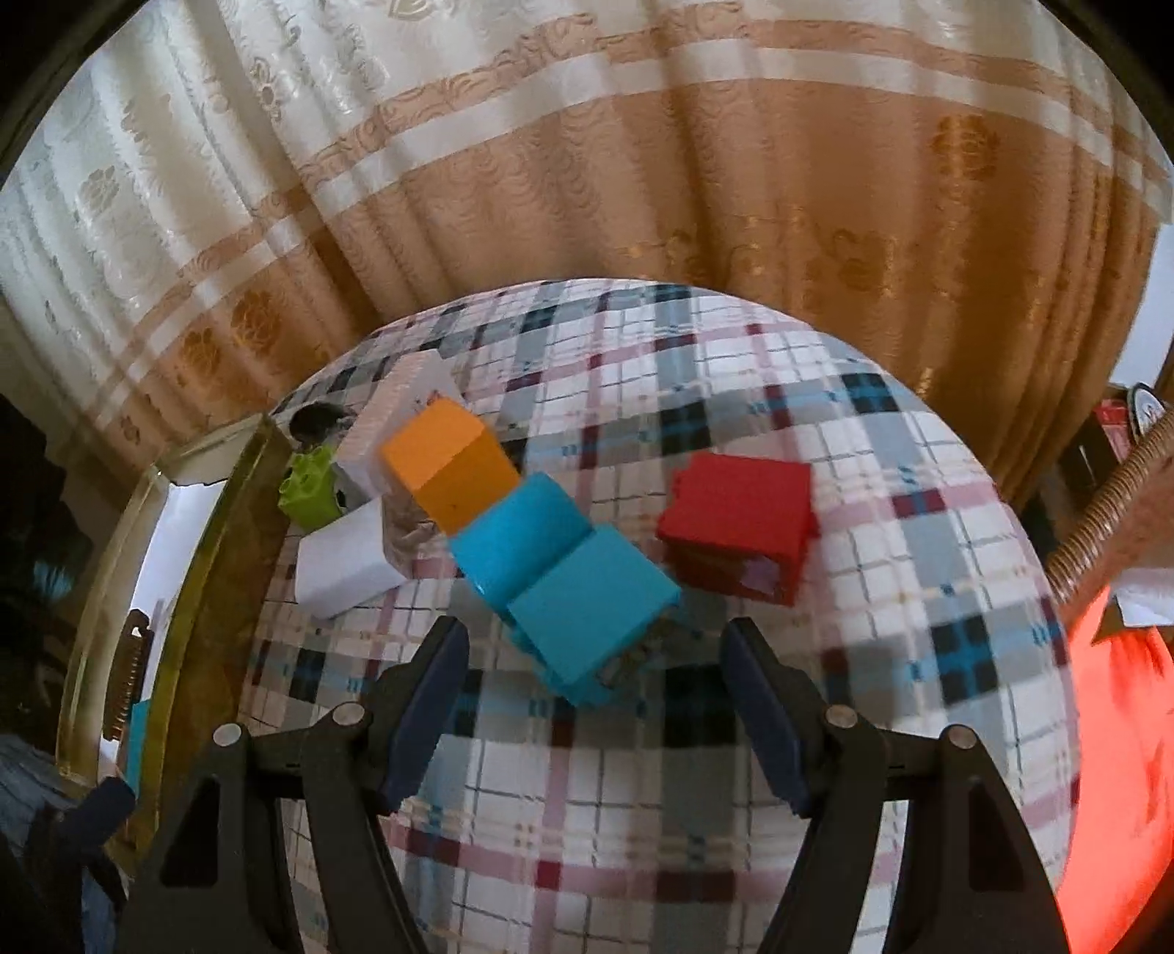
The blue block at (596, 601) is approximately 4 centimetres in width.
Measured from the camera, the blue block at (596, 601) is 12 centimetres away.
